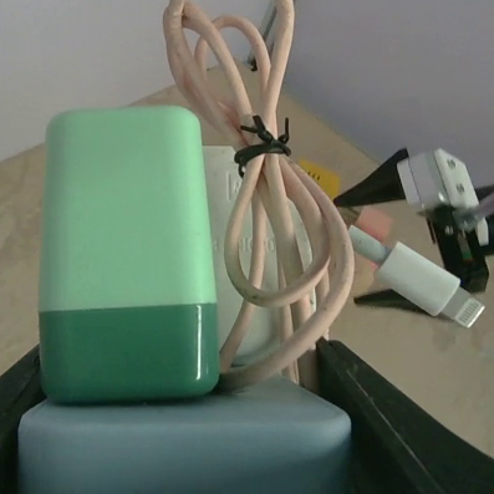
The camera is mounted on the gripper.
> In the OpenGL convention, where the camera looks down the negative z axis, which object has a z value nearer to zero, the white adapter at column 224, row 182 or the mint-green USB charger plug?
the mint-green USB charger plug
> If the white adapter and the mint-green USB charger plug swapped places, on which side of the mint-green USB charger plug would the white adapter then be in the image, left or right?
left
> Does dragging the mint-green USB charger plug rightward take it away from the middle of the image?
no
